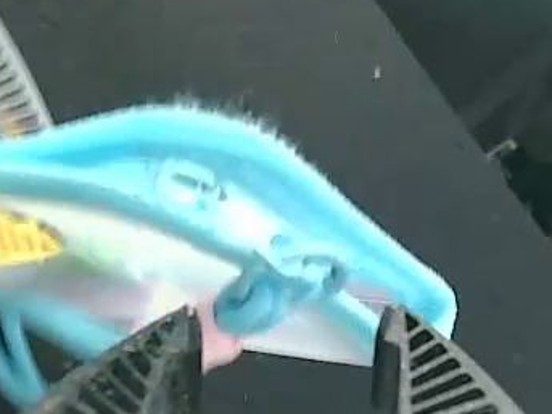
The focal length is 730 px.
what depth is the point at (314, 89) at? about 0.49 m
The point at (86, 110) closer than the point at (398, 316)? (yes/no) no
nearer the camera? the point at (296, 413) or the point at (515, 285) the point at (296, 413)
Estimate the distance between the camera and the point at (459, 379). about 0.11 m
